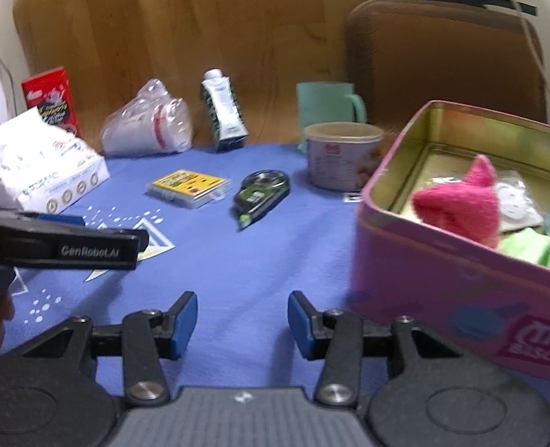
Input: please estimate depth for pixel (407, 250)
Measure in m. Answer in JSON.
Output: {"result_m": 0.136}
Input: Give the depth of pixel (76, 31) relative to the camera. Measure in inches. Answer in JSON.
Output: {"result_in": 18.5}
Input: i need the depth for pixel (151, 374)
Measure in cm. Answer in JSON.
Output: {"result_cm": 6.1}
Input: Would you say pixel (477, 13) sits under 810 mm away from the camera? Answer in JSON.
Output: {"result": true}
